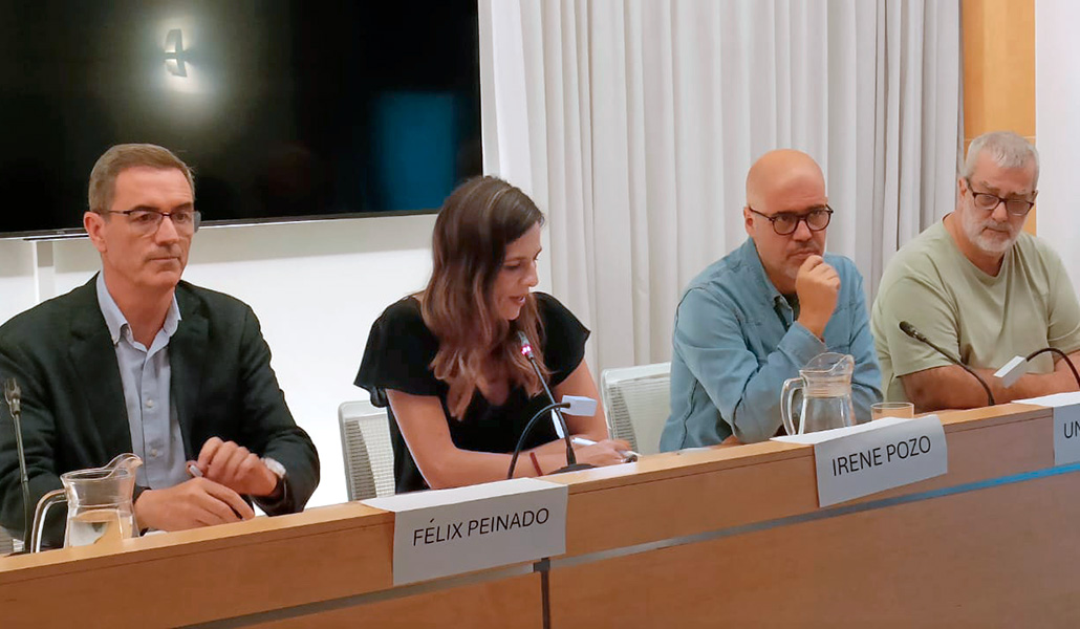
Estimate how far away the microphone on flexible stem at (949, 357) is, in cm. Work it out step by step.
Edges: (900, 321), (995, 401)
Physical span ≈ 27.5 cm
Span in pixels = sqrt((995 - 900)^2 + (401 - 321)^2) = 124 px
Focal length ≈ 2870 px
Distance = focal length * physical span / span in pixels = 2870 * 27.5 / 124 = 636.5 cm
